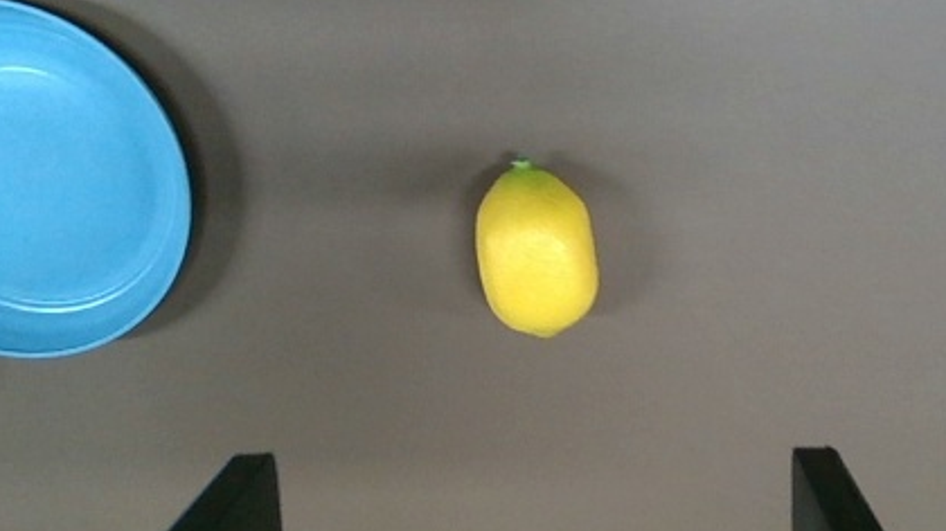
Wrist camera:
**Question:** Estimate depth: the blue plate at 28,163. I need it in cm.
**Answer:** About 46.7 centimeters.

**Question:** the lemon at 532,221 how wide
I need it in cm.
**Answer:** About 5.6 centimeters.

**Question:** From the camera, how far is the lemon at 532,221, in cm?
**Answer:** About 42.0 centimeters.

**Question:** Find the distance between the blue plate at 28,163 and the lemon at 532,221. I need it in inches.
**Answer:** About 11.1 inches.

